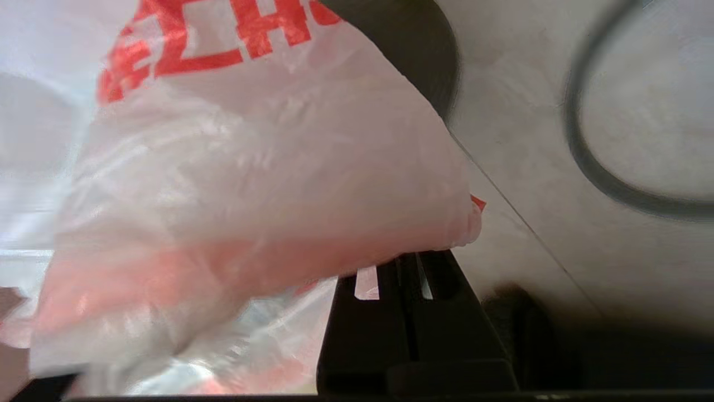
- Ranking the point at (x=645, y=94) and the point at (x=683, y=236) by distance from the camera, which comes out farther?
- the point at (x=683, y=236)
- What depth would a depth sensor at the camera report for the point at (x=677, y=80)?
- around 300 mm
- Is the point at (x=531, y=82) in front of the point at (x=574, y=334), as seen from the camera? Write 1 for yes and 0 for no.
- 1
- Find the distance between the point at (x=598, y=24) and the point at (x=531, y=82).
- around 67 mm
- Distance from the point at (x=525, y=67) to the point at (x=574, y=334)?
- around 417 mm
- What depth does the camera see the point at (x=598, y=24) at?
- around 294 mm
- Could you tell me how far apart the point at (x=683, y=236) and the point at (x=645, y=94) really are?
- around 175 mm
